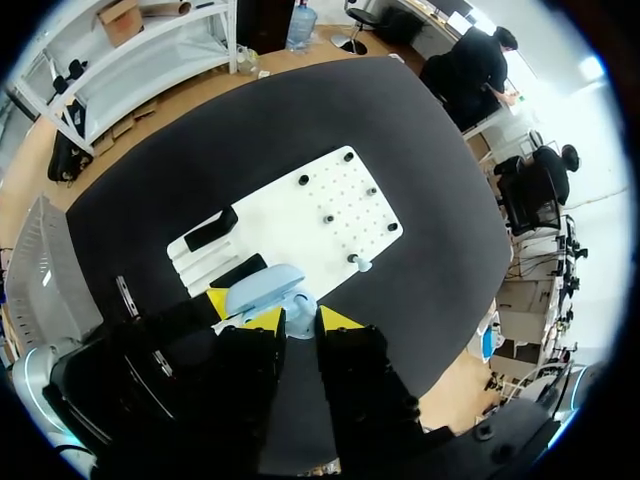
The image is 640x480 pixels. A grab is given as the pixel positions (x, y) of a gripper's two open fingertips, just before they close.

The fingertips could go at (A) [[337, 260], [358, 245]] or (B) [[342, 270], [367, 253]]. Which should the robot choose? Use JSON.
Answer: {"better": "B", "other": "slips"}

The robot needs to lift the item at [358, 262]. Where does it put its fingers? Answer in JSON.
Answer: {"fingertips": [[345, 271], [364, 253]]}

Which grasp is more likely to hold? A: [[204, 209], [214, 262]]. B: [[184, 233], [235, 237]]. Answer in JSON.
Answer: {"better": "A", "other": "slips"}

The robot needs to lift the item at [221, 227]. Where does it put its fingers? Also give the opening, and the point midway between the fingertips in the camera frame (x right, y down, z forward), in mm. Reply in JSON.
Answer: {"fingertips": [[205, 217], [223, 247]], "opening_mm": 43, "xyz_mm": [-110, -1, 234]}

